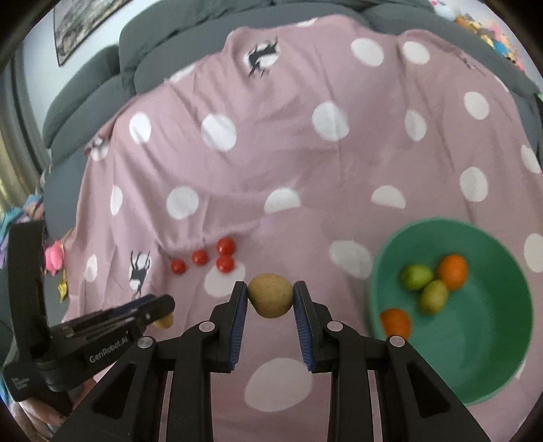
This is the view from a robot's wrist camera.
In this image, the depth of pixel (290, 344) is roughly 21.1 cm.
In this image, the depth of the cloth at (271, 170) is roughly 37.4 cm.
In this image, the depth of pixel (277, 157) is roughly 36.0 cm.
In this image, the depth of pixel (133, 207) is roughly 37.6 cm.
